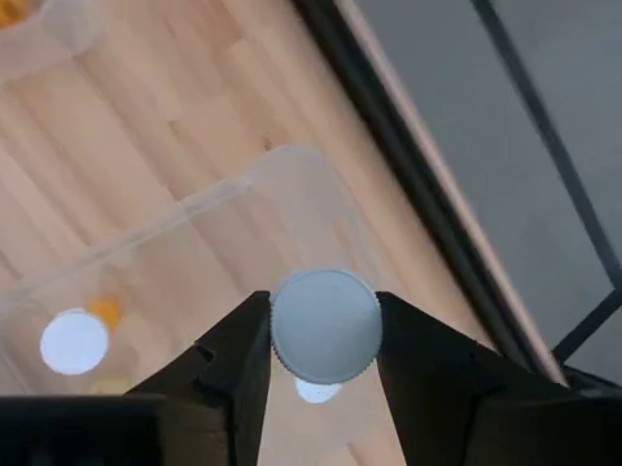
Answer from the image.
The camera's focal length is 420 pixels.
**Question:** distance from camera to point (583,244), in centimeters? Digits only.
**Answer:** 129.2

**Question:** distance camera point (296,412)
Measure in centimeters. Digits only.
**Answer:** 27.5

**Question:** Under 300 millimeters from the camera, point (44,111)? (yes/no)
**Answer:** Yes

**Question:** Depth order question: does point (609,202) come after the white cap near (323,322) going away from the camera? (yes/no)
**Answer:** Yes

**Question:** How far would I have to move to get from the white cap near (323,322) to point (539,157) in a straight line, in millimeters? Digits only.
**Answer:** 1333

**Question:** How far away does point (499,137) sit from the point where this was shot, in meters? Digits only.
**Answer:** 1.189

